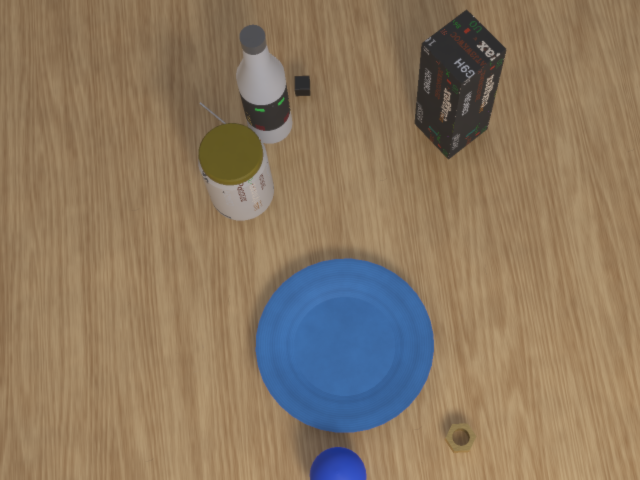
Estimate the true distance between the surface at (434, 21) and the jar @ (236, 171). 1.3 ft.
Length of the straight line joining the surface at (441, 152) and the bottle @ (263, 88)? 0.9 ft.
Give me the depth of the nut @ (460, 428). 4.2 ft.
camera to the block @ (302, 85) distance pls 4.7 ft.
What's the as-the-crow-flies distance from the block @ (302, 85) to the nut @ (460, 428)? 1.6 ft.
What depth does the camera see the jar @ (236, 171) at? 4.2 ft.
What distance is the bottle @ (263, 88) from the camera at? 4.2 ft.
